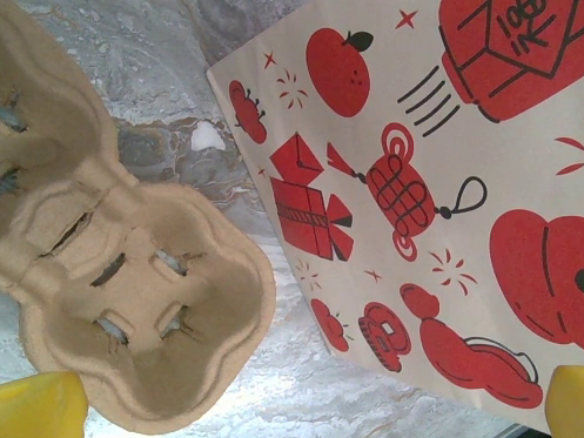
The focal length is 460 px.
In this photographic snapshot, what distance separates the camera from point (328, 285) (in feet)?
0.928

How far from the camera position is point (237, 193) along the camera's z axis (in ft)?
0.953

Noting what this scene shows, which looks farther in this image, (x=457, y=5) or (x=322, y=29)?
(x=322, y=29)

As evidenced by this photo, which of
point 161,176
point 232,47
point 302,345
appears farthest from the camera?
point 302,345

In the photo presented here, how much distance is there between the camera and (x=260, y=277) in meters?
0.243

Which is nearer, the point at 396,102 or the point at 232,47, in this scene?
the point at 396,102

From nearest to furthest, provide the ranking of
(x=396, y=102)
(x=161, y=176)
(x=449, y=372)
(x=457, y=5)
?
(x=457, y=5), (x=396, y=102), (x=449, y=372), (x=161, y=176)

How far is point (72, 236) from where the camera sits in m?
0.192

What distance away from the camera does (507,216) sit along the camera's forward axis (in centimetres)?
16.0

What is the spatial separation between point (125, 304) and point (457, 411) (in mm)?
309

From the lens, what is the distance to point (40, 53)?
0.620 feet

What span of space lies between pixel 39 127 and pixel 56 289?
7.9 cm

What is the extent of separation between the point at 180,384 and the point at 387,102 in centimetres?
16.7

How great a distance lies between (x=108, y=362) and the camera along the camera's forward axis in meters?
0.209

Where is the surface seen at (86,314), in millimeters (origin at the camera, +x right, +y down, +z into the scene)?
(-104, 48, 235)

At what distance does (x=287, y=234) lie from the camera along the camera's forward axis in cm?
29.2

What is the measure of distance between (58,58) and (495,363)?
0.227m

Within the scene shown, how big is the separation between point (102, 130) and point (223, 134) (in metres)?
0.093

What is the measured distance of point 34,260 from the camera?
0.189 metres

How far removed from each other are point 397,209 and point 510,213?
0.053 m

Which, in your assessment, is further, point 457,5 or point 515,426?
point 515,426

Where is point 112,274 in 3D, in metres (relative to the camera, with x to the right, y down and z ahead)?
(-0.094, 0.029, 0.243)

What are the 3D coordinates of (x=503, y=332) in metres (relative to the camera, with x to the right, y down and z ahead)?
(0.088, 0.047, 0.187)
